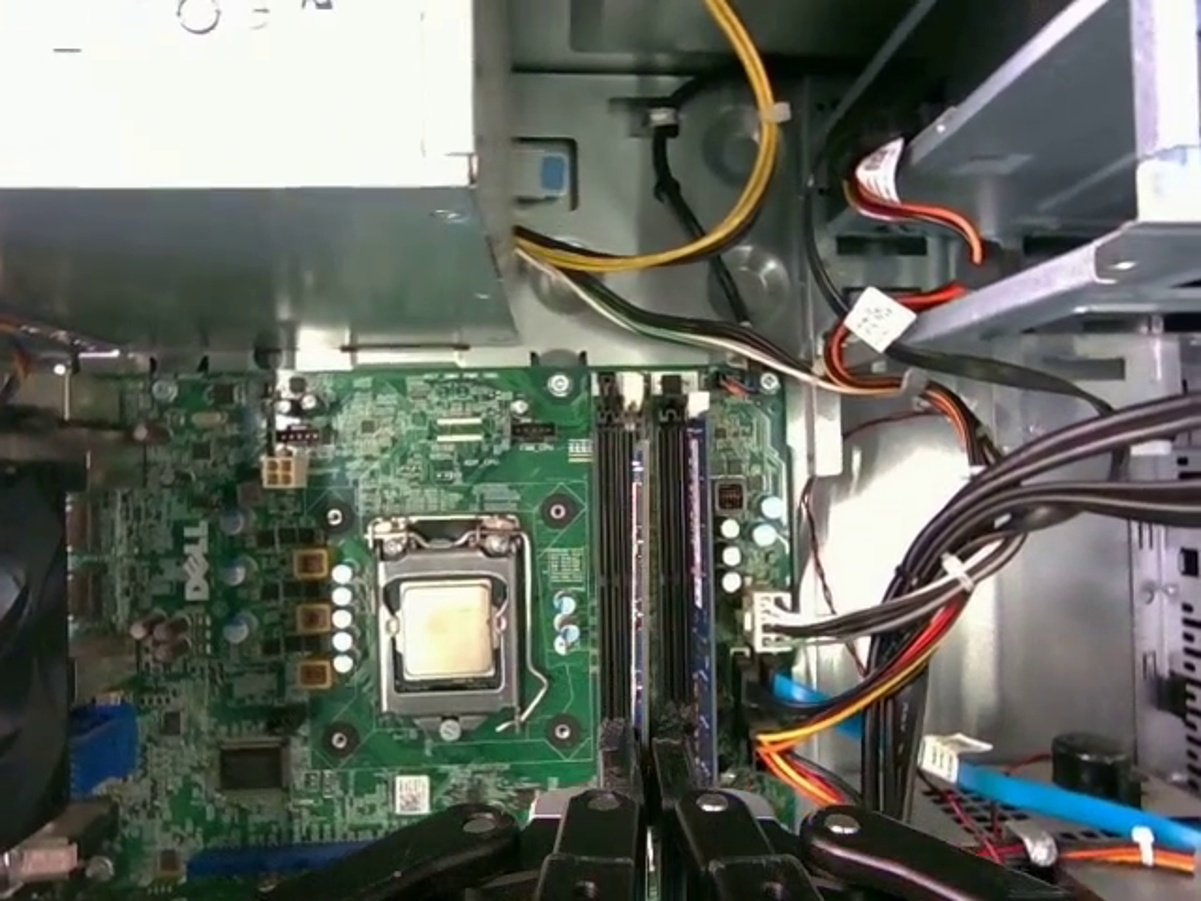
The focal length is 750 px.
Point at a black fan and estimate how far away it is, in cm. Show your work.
Pixel: (34, 684)
Opposite edges: (34, 464), (34, 830)
Span in pixels = 830 − 464 = 366 px
True span ≈ 9.0 cm
Distance = focal length × true span / span in pixels = 750 × 9.0 / 366 = 18.4 cm
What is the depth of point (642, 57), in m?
0.259
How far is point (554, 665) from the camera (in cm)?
25.4
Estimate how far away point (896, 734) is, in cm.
20.6
